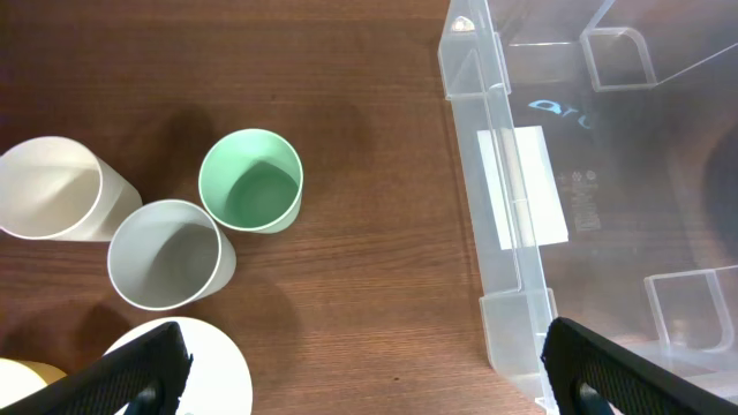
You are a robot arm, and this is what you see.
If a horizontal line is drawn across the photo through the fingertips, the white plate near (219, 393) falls below it.
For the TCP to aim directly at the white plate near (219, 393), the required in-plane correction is 124mm left and 199mm down.
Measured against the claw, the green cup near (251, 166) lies left.
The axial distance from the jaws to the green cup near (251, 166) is 247mm.
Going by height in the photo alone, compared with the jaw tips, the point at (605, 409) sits lower.
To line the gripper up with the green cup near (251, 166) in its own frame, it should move 106mm left and 41mm down.
